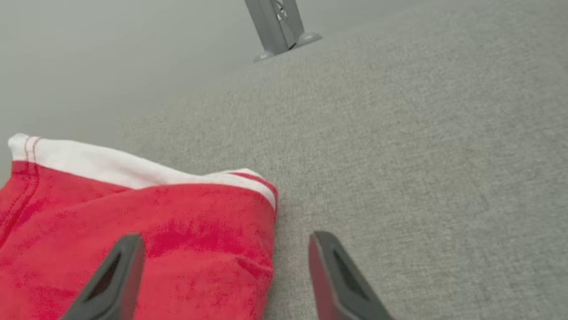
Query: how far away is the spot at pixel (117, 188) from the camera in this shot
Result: 7.6 inches
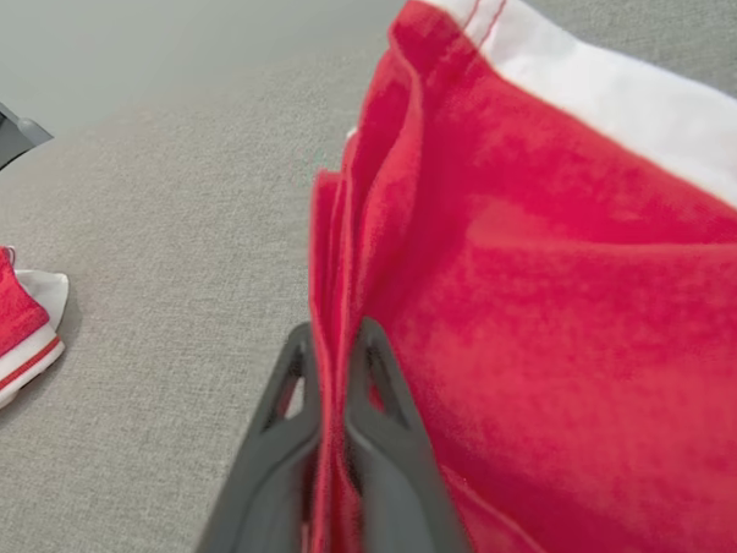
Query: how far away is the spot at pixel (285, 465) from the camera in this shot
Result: 2.9 inches
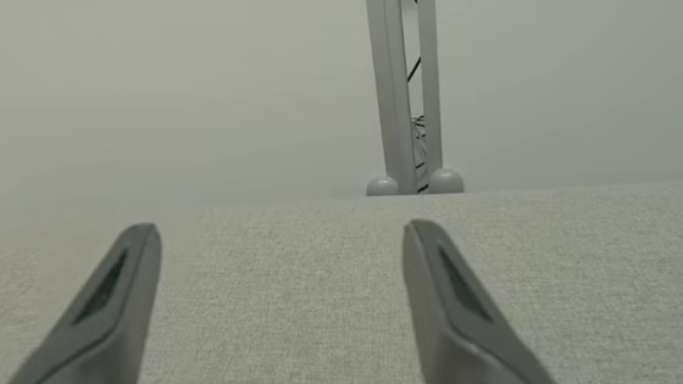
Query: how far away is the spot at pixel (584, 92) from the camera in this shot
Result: 25.7 inches
